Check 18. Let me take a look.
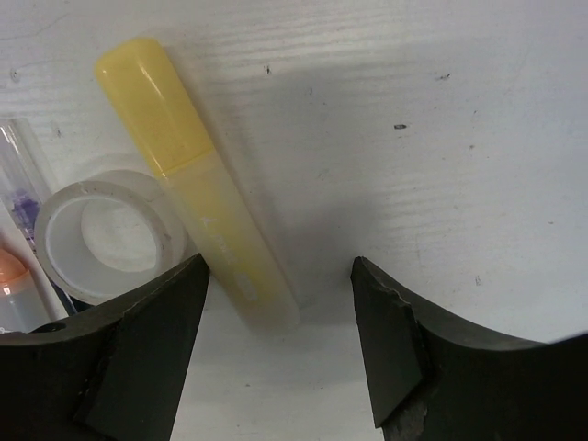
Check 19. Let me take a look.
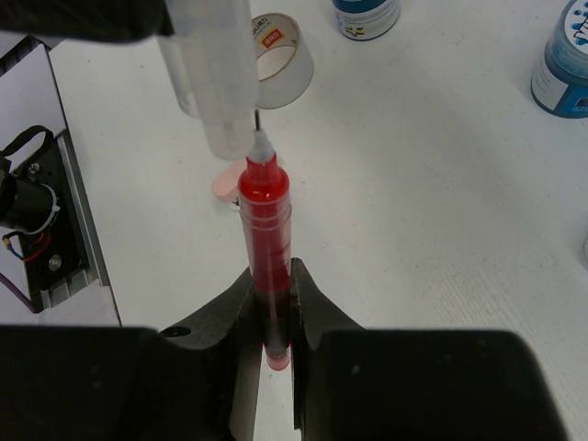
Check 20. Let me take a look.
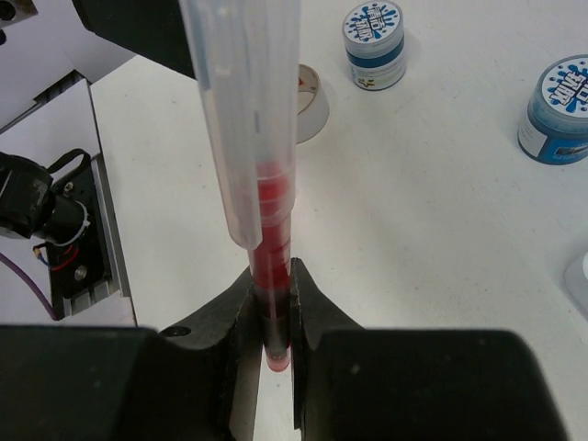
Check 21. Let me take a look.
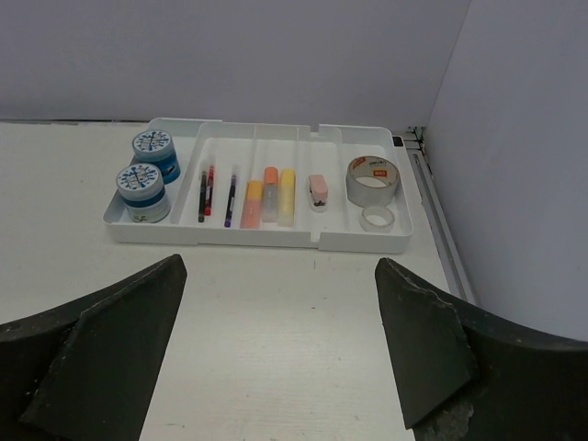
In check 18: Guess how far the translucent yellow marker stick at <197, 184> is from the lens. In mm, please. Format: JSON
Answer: {"answer_mm": 125}
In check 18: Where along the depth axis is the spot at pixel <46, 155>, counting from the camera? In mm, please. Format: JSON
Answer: {"answer_mm": 136}
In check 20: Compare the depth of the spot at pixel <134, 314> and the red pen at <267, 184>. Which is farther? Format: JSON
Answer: {"answer": "spot at pixel <134, 314>"}
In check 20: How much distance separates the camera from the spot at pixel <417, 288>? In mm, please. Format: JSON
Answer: {"answer_mm": 334}
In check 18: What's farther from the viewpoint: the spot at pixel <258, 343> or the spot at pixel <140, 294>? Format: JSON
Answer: {"answer": "spot at pixel <258, 343>"}
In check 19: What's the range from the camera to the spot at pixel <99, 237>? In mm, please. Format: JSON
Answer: {"answer_mm": 427}
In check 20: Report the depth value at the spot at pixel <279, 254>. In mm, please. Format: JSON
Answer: {"answer_mm": 82}
